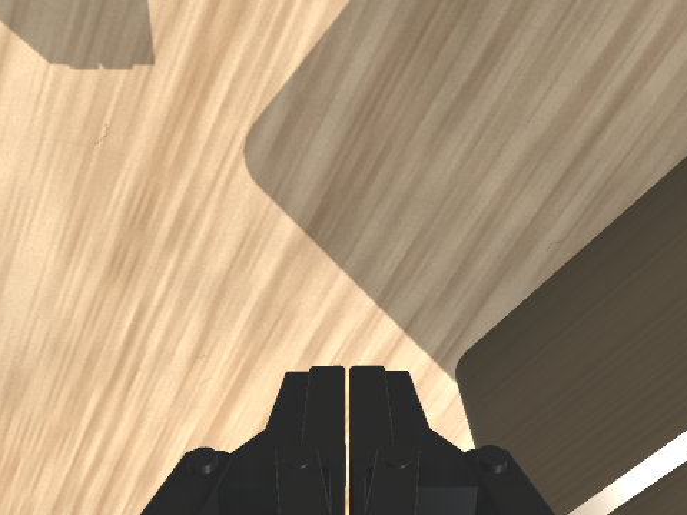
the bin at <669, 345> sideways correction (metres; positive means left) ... -0.074
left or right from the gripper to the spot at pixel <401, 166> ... right
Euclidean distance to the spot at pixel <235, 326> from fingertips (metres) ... 0.082
